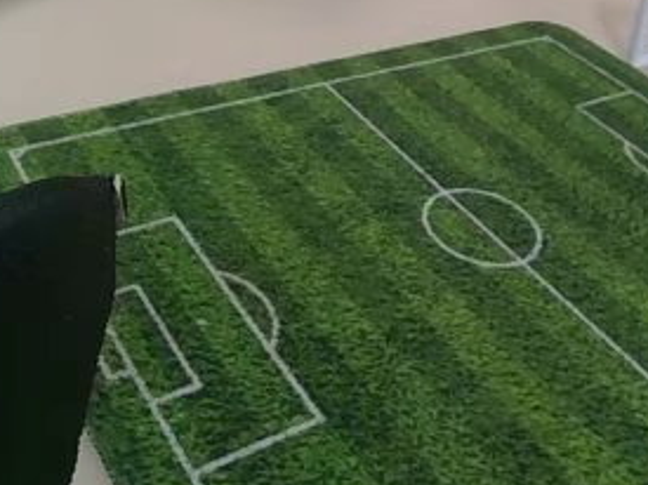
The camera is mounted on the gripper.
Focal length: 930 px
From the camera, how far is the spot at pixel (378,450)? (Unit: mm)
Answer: 206
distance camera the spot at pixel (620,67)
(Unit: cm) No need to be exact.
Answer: 36
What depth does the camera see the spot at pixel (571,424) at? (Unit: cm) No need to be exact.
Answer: 22
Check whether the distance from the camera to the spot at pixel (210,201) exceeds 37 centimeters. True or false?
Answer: False
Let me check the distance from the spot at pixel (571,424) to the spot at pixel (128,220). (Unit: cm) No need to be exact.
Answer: 13
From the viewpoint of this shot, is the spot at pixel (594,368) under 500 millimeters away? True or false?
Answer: True
